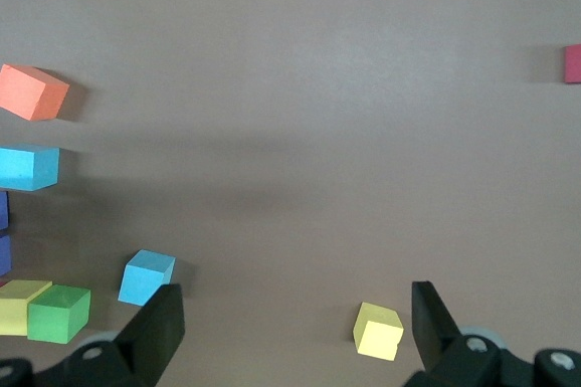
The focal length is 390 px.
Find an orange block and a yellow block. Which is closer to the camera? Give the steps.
Orange block: at (32, 94), depth ≈ 55.0 cm
Yellow block: at (378, 329), depth ≈ 62.3 cm
Comparison: 55.0 < 62.3
Answer: orange block
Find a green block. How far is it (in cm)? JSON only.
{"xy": [58, 312], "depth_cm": 59.1}
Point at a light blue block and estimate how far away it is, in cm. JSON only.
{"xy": [148, 270], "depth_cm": 59.3}
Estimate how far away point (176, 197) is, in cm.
63.9
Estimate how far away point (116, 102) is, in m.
0.615
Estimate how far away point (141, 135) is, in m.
0.623
